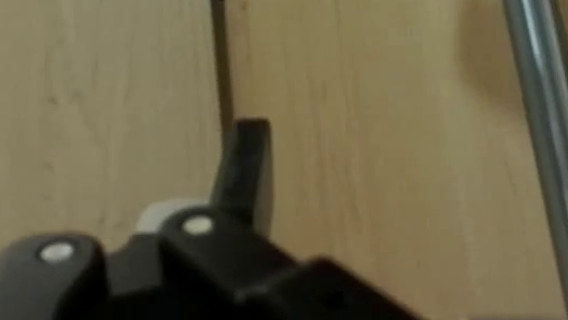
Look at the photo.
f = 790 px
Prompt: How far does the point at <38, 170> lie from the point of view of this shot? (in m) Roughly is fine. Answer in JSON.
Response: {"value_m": 0.50}

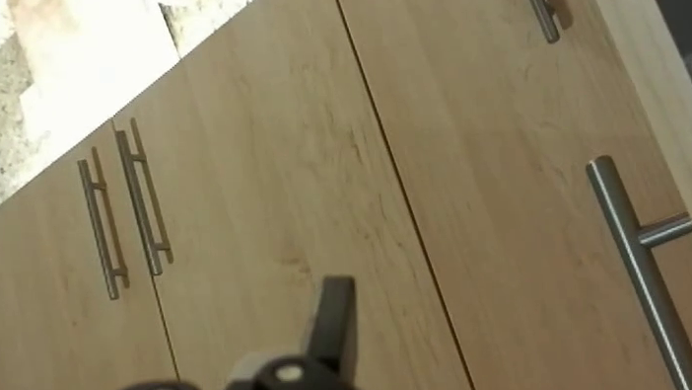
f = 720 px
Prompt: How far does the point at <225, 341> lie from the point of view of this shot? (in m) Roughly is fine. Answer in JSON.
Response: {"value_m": 0.88}

